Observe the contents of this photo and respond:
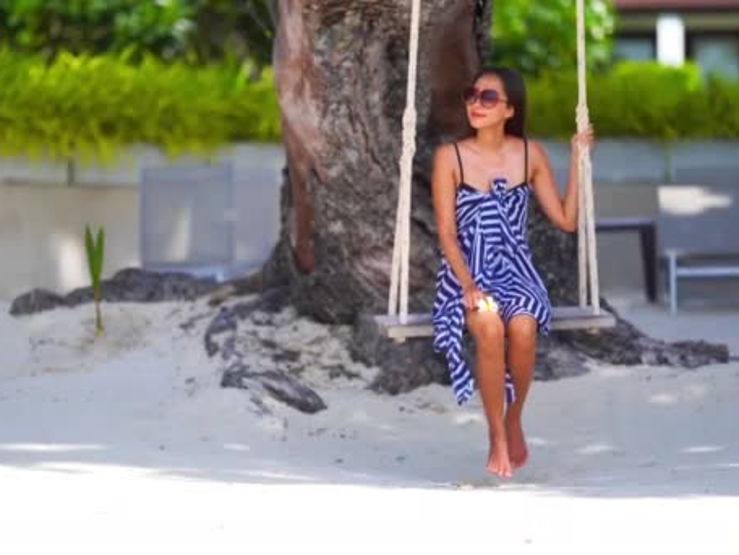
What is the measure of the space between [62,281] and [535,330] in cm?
1255

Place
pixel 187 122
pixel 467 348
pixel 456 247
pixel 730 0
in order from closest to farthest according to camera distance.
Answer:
pixel 456 247 → pixel 467 348 → pixel 187 122 → pixel 730 0

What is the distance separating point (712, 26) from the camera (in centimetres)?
4364

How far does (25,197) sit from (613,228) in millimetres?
3893

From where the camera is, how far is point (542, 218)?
54.9 feet

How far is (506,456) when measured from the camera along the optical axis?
1288 centimetres

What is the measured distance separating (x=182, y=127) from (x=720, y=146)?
4.22m

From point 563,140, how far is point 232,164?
2.44 meters

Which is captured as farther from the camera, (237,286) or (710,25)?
(710,25)

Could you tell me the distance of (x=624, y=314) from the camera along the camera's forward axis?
76.4ft

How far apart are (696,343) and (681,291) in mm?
7773

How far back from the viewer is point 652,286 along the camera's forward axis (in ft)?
81.5

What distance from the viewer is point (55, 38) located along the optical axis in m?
32.7

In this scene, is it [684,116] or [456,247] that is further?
[684,116]

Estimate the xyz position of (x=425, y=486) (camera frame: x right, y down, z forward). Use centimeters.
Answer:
(19, 71, 1273)

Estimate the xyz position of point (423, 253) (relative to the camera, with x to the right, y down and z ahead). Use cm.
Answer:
(23, -10, 1618)

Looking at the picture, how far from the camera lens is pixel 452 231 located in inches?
527

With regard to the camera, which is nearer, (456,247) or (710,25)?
(456,247)

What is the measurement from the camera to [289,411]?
1531cm

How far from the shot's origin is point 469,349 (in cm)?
1607

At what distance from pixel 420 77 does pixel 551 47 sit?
54.9ft

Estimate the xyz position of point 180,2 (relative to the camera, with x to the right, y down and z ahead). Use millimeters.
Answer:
(-1568, -2281, 31078)

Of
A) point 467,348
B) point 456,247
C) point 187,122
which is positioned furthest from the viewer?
point 187,122
